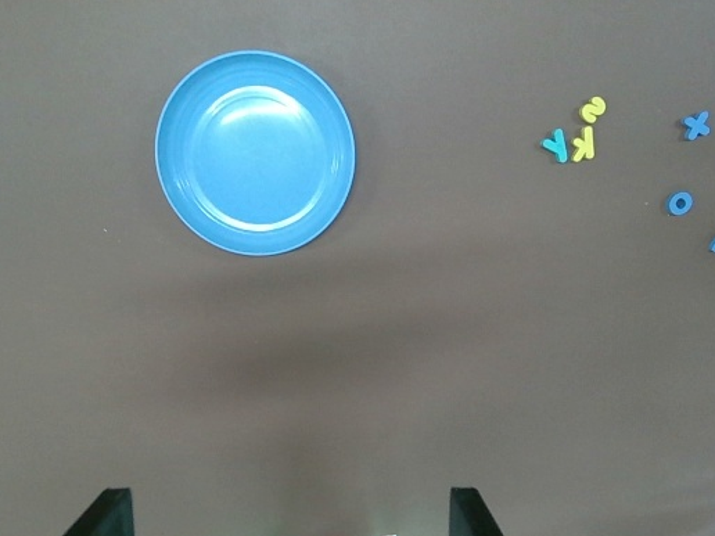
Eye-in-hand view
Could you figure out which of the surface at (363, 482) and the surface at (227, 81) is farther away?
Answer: the surface at (363, 482)
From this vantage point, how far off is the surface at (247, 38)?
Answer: 52.9 cm
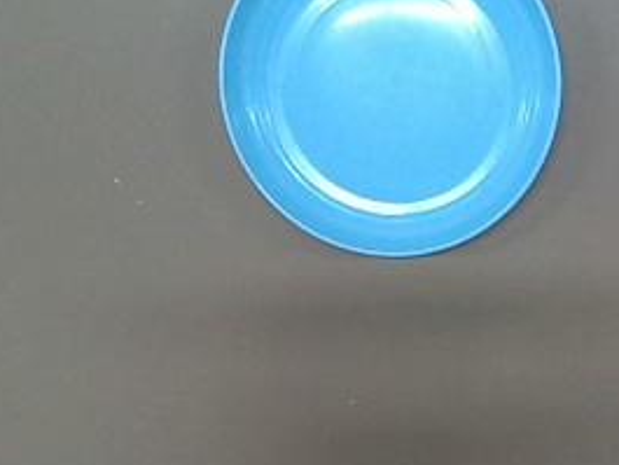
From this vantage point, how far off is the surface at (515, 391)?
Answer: 57.9 cm
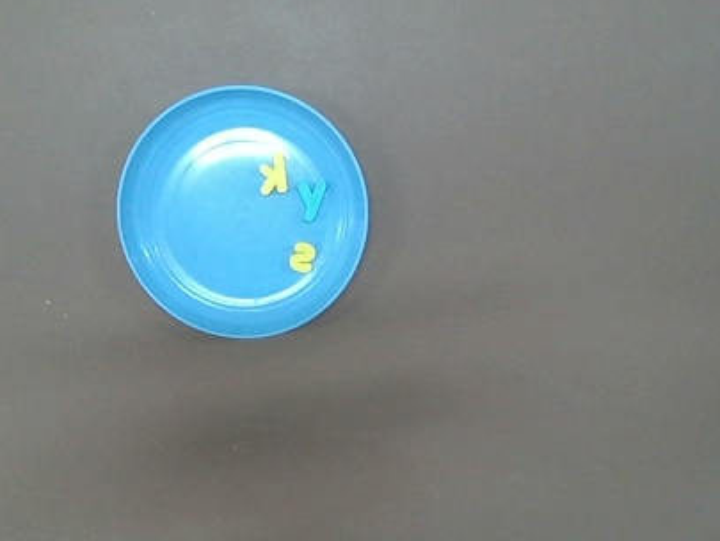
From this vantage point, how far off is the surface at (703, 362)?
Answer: 63.4 cm
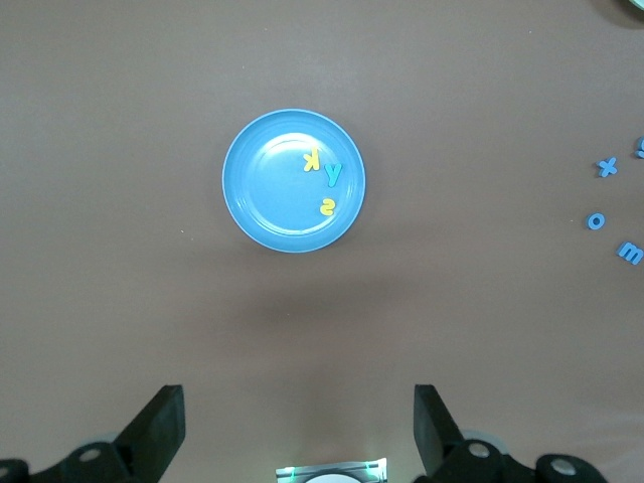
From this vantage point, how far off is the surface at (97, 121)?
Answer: 53.3 cm
